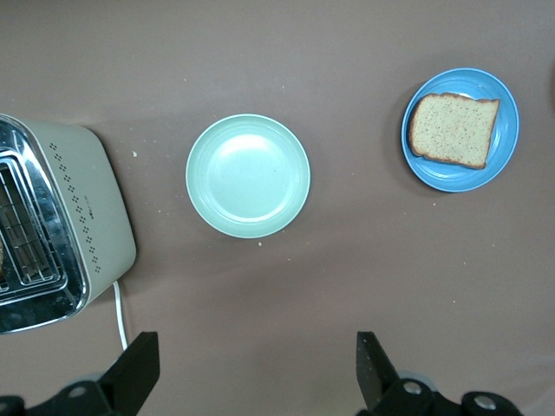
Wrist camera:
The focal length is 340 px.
**If someone said the camera shows the toaster seen at column 61, row 225 on the gripper's right, would you agree or disagree?**
disagree

**From the camera's perspective, should a hand pushing the toaster seen at column 61, row 225 sideways toward the gripper start on its left or right side?**
left

